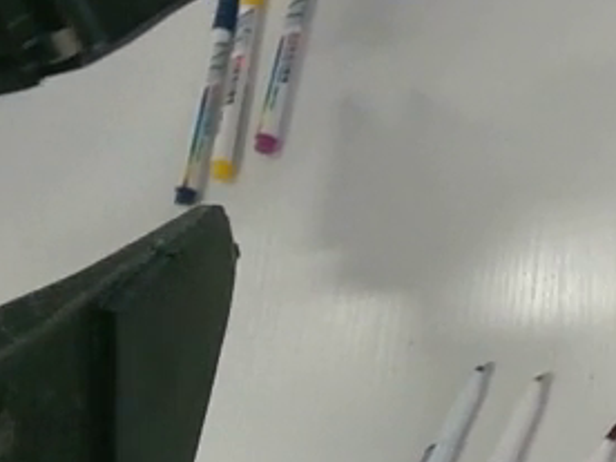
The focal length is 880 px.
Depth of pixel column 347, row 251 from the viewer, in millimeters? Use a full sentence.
The distance from the camera to pixel column 347, row 251 is 393 millimeters.
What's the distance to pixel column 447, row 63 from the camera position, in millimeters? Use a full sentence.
The distance between the camera and pixel column 447, row 63 comes out to 392 millimeters.
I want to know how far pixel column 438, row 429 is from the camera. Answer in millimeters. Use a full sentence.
From the viewpoint of this photo, pixel column 438, row 429 is 338 millimeters away.
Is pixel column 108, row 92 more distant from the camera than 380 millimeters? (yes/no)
Yes.
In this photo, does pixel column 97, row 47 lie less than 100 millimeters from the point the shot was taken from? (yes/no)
No.
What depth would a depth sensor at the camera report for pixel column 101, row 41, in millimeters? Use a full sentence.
The distance from the camera to pixel column 101, row 41 is 313 millimeters.
